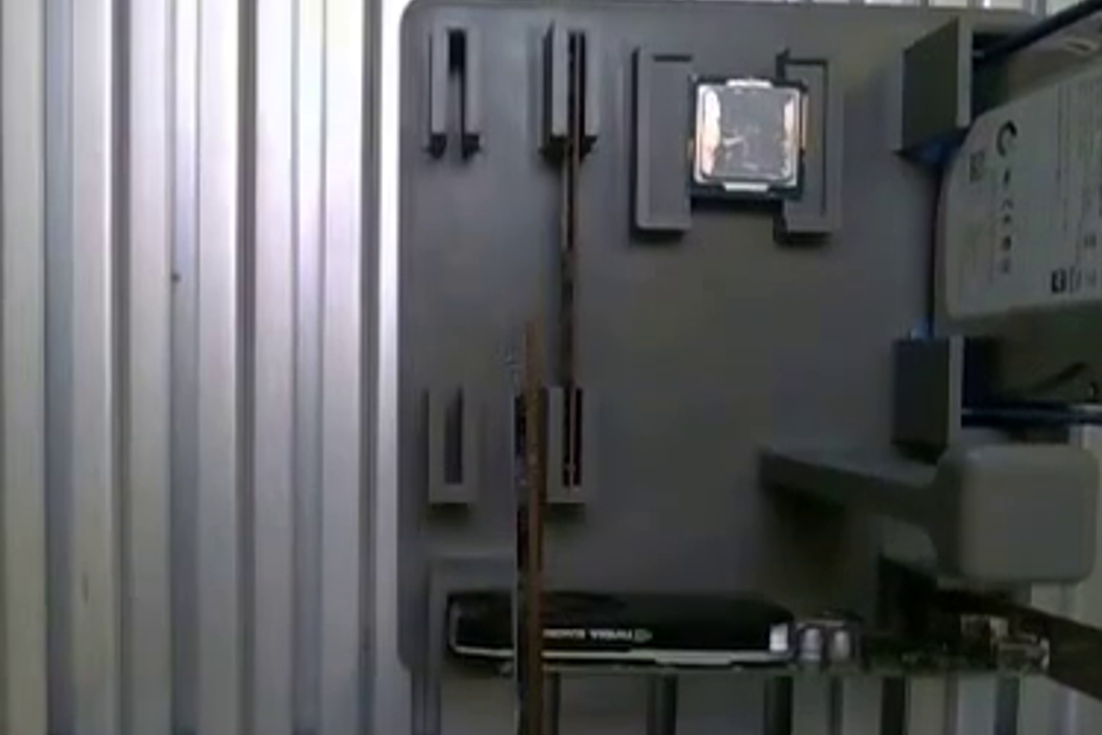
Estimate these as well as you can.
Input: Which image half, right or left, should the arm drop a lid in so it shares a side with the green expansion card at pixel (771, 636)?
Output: Right.
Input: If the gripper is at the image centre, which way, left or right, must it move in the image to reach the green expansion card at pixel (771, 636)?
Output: Right.
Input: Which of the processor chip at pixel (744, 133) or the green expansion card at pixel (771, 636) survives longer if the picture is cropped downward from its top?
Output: The green expansion card.
